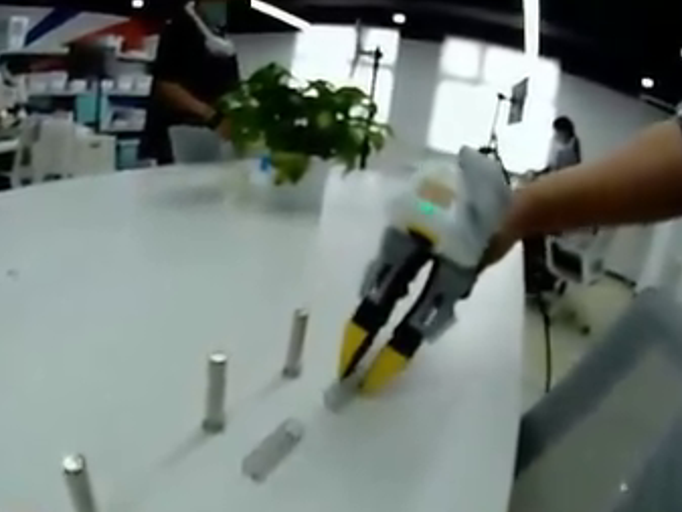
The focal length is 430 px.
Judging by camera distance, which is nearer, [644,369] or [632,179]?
[644,369]

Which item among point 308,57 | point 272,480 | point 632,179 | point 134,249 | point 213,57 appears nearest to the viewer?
point 272,480

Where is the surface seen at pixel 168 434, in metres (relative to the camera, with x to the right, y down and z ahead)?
(-0.113, 0.116, 0.249)

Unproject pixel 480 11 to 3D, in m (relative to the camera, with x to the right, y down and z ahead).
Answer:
(1.559, -2.693, 3.938)

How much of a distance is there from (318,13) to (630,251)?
4645 millimetres

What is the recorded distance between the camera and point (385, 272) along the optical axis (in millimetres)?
348

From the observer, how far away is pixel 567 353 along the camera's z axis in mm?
2504

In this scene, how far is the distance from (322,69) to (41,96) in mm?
3350

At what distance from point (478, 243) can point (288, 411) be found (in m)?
0.18

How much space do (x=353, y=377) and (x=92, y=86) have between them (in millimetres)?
4267

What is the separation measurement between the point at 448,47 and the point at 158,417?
5.26m

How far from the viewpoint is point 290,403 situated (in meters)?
0.31

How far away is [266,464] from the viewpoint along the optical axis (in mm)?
242

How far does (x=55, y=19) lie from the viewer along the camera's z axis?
3.63m

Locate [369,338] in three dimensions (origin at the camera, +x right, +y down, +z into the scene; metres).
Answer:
(0.024, 0.067, 0.346)

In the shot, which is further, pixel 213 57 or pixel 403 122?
pixel 403 122

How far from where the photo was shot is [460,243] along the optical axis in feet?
0.92

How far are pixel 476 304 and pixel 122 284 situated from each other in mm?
476

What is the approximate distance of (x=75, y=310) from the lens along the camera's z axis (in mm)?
378

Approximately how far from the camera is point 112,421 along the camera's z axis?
0.804 feet

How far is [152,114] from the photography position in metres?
1.48

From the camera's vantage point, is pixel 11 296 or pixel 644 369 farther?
pixel 11 296

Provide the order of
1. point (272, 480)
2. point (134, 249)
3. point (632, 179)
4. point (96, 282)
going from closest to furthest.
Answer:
point (272, 480) < point (632, 179) < point (96, 282) < point (134, 249)
